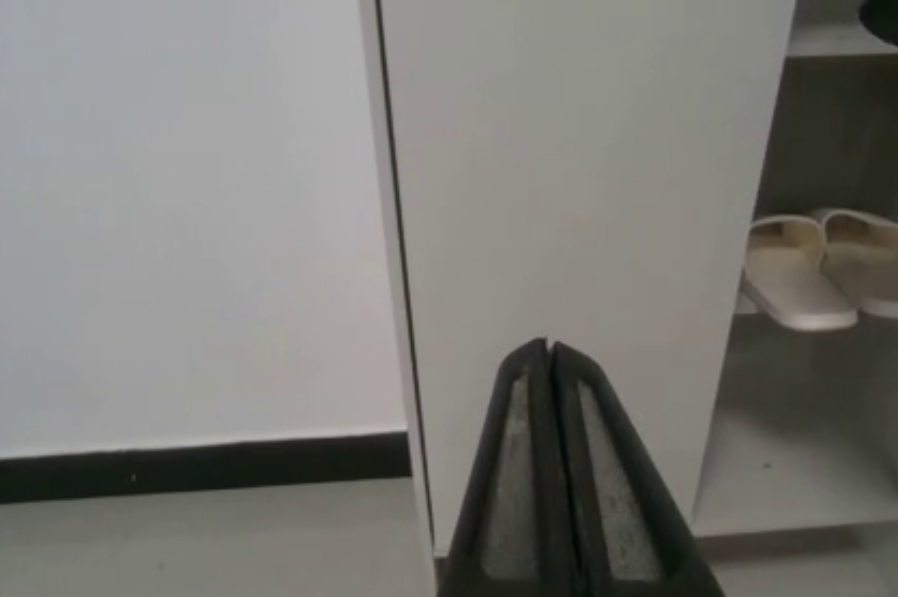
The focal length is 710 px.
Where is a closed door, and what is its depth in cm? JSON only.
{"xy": [583, 215], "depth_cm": 41.1}
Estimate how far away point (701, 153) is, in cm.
39.9
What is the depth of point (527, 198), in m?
0.399
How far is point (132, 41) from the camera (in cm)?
56.3
